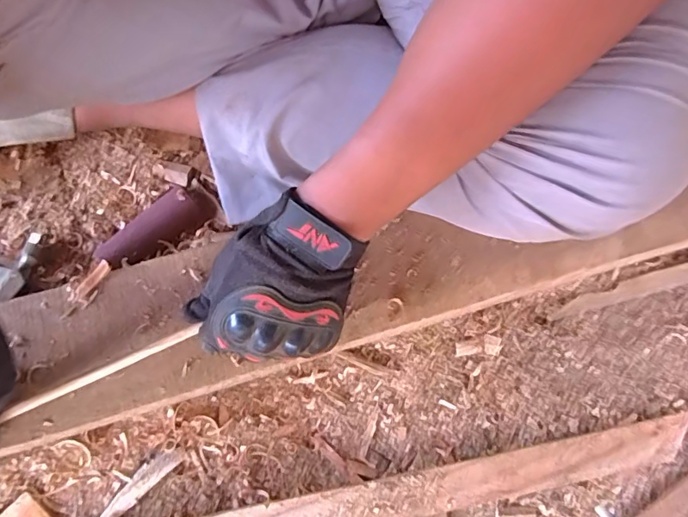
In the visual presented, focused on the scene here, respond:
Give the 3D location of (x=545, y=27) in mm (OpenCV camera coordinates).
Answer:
(110, -130, 298)

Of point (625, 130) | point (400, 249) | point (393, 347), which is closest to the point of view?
point (625, 130)

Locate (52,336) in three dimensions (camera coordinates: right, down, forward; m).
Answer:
(-0.246, 0.066, 0.392)

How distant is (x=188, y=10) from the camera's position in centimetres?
38.6

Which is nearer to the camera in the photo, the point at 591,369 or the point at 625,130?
the point at 625,130

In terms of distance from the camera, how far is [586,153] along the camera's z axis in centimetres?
34.3

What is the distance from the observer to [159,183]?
1.610 ft

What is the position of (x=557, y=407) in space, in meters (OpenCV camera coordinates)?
(0.193, 0.139, 0.493)

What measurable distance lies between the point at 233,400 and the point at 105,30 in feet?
1.10

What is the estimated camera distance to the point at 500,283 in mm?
452

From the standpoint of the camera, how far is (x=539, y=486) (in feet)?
1.53

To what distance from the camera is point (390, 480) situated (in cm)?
45.3

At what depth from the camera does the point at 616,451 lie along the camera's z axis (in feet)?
1.58

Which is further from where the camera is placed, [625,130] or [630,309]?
[630,309]

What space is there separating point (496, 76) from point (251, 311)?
0.675ft

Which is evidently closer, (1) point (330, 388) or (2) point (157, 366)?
(2) point (157, 366)

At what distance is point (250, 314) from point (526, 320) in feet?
1.02

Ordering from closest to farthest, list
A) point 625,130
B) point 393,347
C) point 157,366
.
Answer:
point 625,130
point 157,366
point 393,347

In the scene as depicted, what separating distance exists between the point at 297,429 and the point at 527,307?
257 mm

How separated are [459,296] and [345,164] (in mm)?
178

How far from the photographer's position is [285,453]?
0.46 m

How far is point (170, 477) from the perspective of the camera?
44.0 cm

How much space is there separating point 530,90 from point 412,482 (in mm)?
331
